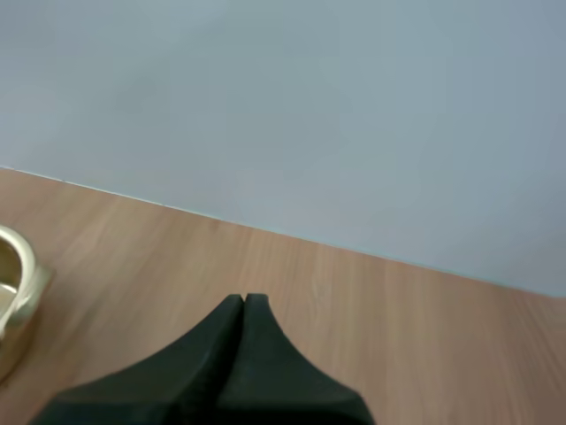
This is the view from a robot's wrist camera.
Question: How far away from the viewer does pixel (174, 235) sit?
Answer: 402 mm

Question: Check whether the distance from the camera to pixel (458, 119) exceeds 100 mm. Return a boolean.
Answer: true

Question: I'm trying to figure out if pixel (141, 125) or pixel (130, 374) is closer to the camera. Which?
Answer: pixel (130, 374)

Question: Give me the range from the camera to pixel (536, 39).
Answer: 244 mm

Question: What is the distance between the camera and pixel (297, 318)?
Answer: 344 mm

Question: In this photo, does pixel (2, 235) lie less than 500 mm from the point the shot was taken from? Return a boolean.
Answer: true

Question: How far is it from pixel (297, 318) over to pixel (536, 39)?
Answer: 301 mm

